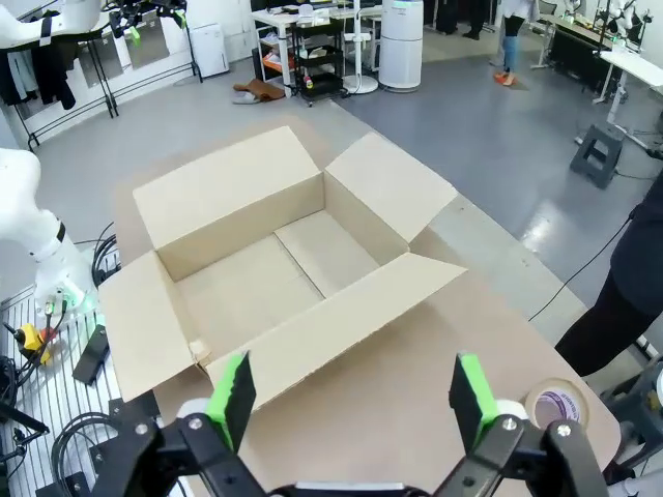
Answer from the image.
Prompt: The box seen at (248, 280) is less than 1 meter from camera, true? Yes or no?
Response: Yes

Prompt: Tell me how far it is between point (96, 165) and point (248, 115). Give it in m.
Response: 1.36 meters

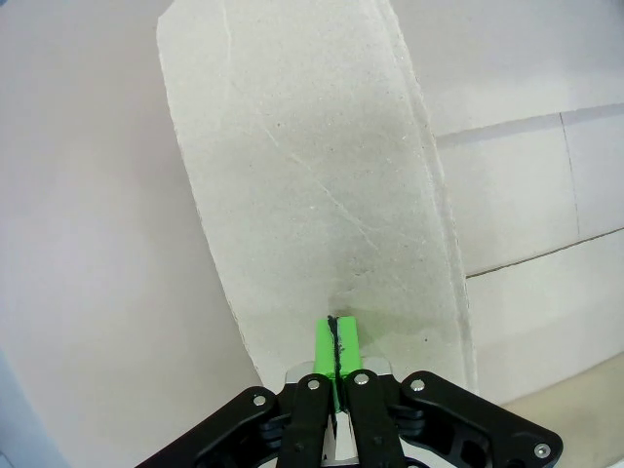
Prompt: Point (25, 143) is less than 0.12 meters from camera, true? Yes or no?
Response: No

Prompt: Tell me how far it is between point (17, 191) and the box seen at (526, 185). Give it in m.
Response: 0.42 meters

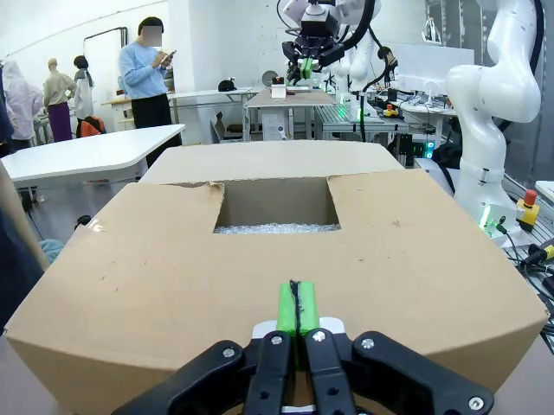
Prompt: The box seen at (174, 286) is less than 0.11 meters from camera, true? Yes or no?
Response: No

Prompt: Tell me how far it is between point (265, 395) and the box seen at (174, 286). Give it in m.
Response: 0.11 meters

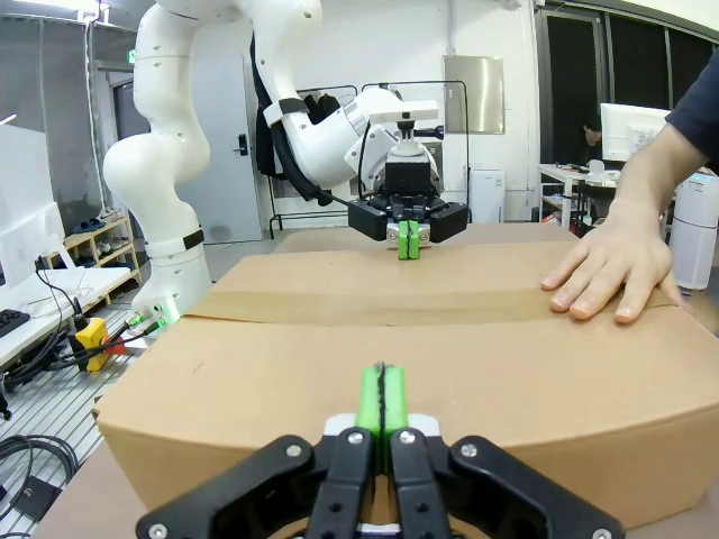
Prompt: The grey door seen at (230, 147) is less than 7 meters from camera, true? Yes or no?
Response: Yes

Prompt: Tell me how far it is between the grey door seen at (230, 147) and point (582, 219). Give it in m.
Response: 3.09 meters

